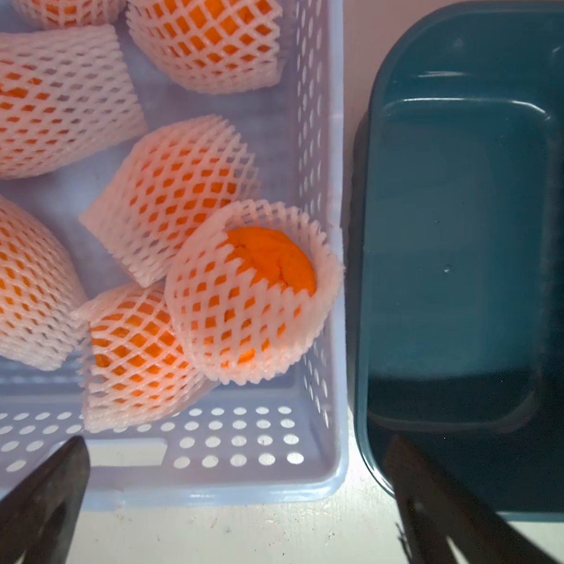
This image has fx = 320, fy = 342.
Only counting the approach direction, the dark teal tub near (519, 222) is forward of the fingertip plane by 0.146 m.
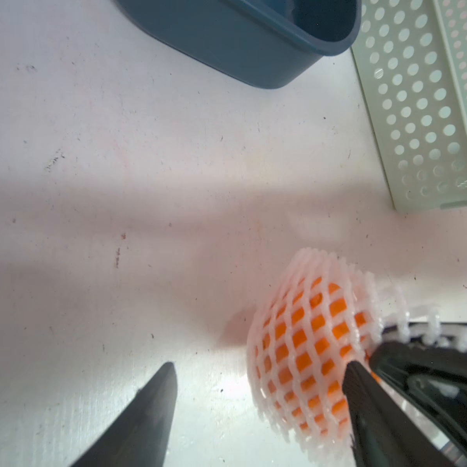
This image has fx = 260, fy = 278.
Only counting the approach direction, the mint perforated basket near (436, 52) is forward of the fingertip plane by 0.186 m.
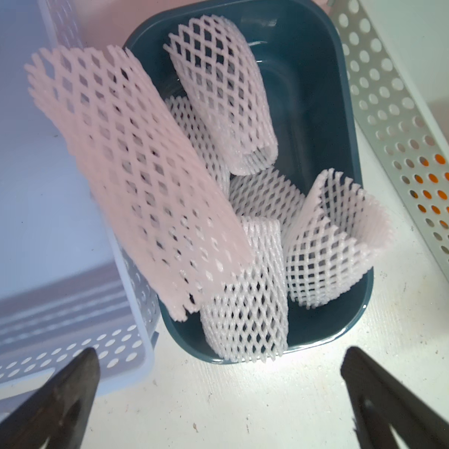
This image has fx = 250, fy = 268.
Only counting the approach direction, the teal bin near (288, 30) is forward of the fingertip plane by 0.176 m.
